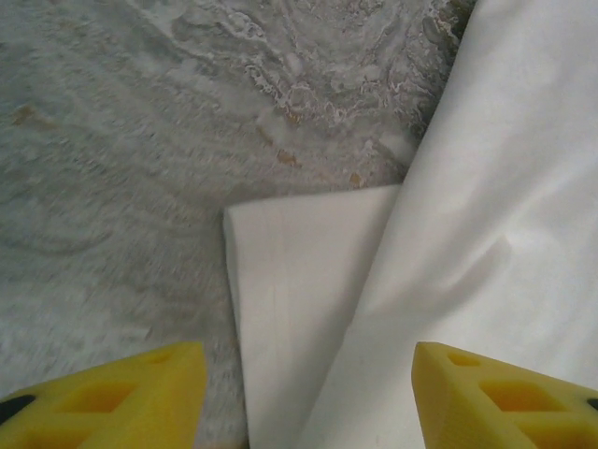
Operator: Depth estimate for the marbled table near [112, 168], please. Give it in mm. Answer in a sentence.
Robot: The depth of the marbled table near [112, 168] is 139 mm.
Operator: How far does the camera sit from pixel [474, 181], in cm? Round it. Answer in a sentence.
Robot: Pixel [474, 181] appears at a camera distance of 17 cm.
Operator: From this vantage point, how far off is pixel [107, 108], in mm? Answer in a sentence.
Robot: The distance between the lens and pixel [107, 108] is 140 mm.
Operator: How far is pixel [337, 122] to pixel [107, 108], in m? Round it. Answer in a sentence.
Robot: A string stretched from pixel [337, 122] to pixel [107, 108] would measure 0.10 m.
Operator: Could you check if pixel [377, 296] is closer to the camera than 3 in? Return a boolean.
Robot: False
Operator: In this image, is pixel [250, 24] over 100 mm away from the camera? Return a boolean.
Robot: True
